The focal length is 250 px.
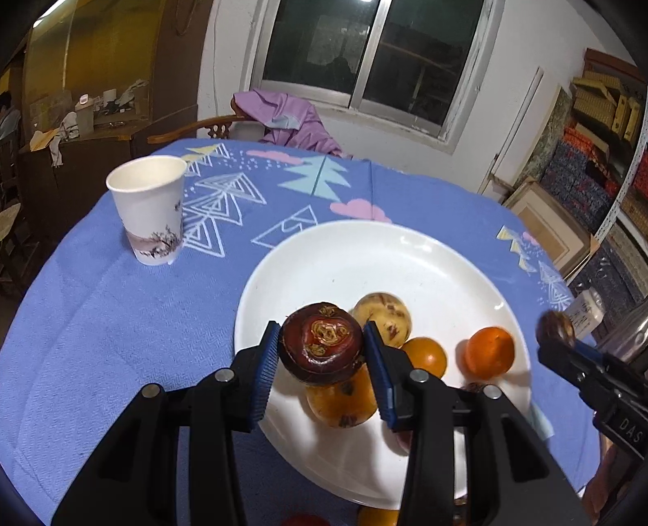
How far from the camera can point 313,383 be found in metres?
0.104

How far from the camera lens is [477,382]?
0.174 m

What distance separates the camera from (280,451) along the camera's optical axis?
0.317 ft

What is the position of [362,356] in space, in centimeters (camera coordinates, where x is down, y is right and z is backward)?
(4.3, 1.8, -11.0)

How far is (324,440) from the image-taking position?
0.125 m

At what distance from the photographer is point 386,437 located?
13.4 cm

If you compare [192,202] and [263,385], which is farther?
[192,202]

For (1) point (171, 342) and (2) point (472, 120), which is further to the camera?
(2) point (472, 120)

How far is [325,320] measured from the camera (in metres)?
0.112

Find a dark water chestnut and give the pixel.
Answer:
(321, 342)

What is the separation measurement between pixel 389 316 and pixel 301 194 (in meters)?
0.226

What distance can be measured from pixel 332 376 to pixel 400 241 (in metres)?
0.189

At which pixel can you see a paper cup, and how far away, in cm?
[146,210], 15.4 cm

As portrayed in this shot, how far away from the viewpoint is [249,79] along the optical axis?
0.994 meters

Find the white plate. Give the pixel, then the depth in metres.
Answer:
(365, 258), 0.248 metres

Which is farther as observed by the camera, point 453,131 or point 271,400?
point 453,131

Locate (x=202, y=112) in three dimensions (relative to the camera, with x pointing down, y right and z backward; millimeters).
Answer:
(-786, -628, -1026)

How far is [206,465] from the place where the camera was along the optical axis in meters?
0.040

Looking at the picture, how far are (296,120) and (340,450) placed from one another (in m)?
0.970

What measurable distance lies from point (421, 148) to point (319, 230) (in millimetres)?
1225
